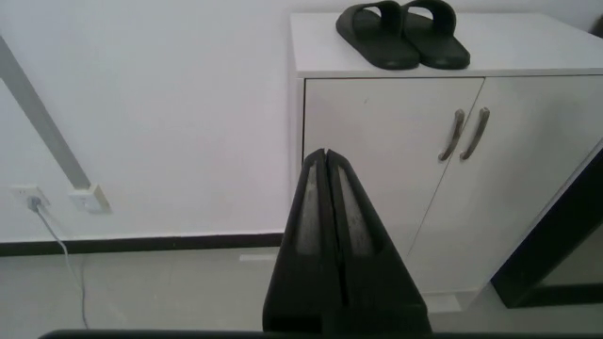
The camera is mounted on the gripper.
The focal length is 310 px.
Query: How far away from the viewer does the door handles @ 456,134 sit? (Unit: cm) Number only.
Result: 44.1
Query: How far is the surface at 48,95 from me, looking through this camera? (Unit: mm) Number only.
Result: 641
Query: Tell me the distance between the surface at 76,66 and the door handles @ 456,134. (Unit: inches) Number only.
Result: 27.8
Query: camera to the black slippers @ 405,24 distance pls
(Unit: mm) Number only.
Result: 465
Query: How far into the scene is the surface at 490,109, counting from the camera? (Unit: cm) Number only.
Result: 43.2
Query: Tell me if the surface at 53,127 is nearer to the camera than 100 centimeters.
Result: Yes
